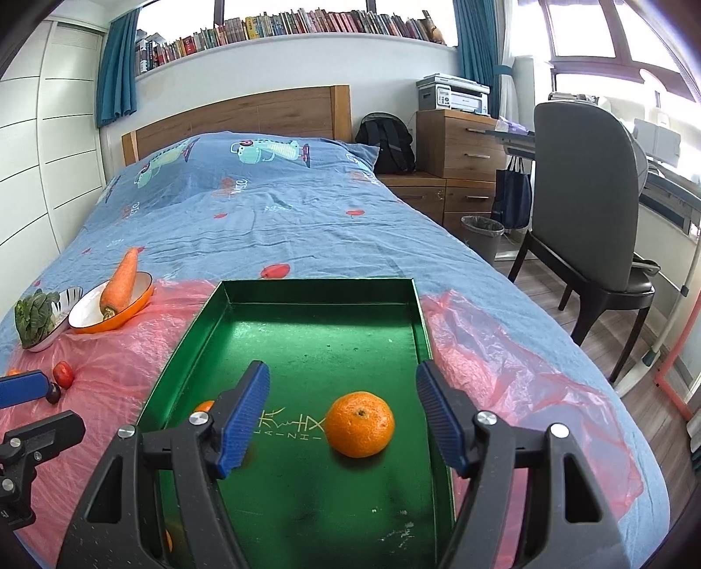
Q: Of point (387,80) and the tray @ (315,315), which lies nearer to the camera?
A: The tray @ (315,315).
Q: What's farther from the viewpoint: point (205,292) or the bin @ (482,231)?
A: The bin @ (482,231).
Q: What's the distance from my viewpoint to point (115,231)?
A: Around 27 inches.
Q: Is point (427,152) less than 30 inches out from the lens? True or false?
A: False.
Q: I'd like to know which is nearer the camera: point (556,333) or point (494,226).
A: Point (556,333).
